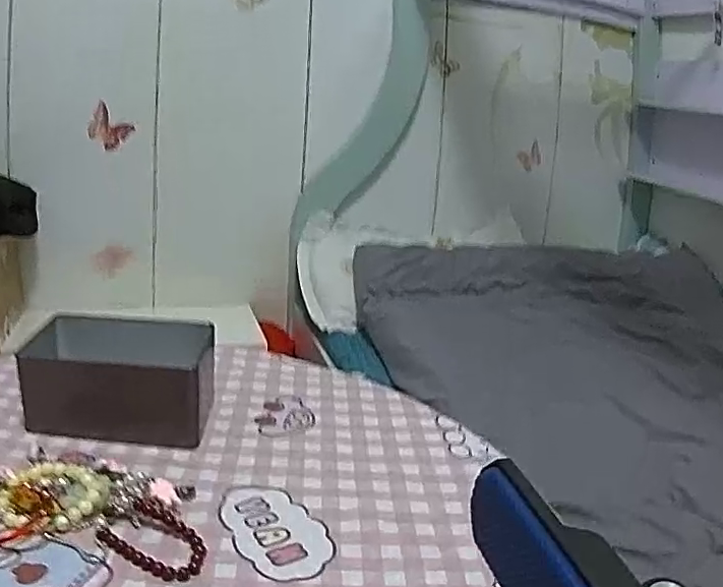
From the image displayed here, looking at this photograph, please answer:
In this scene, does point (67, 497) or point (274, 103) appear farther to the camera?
point (274, 103)

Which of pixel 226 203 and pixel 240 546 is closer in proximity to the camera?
pixel 240 546

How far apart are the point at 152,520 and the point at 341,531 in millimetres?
118

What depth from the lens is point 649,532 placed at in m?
0.698

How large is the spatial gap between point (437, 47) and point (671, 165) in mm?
842

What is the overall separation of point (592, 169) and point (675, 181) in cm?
28.7

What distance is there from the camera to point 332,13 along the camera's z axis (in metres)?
1.563

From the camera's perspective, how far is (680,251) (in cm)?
172.0

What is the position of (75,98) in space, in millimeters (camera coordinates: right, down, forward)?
(-708, -504, 1428)

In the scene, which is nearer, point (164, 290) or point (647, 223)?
point (164, 290)

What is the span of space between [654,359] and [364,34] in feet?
3.572

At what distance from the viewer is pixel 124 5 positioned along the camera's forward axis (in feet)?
4.583

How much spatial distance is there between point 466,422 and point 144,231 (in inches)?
40.63

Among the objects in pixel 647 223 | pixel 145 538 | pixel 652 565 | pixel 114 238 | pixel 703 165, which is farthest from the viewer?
pixel 647 223

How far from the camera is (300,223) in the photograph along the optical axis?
1.676 m

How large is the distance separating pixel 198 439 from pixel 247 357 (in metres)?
0.169

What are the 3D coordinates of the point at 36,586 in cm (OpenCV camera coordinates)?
(-16.8, 16.2, 28.1)

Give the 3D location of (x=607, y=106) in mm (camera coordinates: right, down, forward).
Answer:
(825, -589, 1884)

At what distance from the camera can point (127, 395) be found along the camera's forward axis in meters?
0.425

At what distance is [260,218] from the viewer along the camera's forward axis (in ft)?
5.485

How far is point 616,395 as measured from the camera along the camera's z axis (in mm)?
1035

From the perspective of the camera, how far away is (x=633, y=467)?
32.93 inches

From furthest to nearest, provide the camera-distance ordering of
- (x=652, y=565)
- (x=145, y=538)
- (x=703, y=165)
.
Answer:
(x=703, y=165) > (x=652, y=565) > (x=145, y=538)
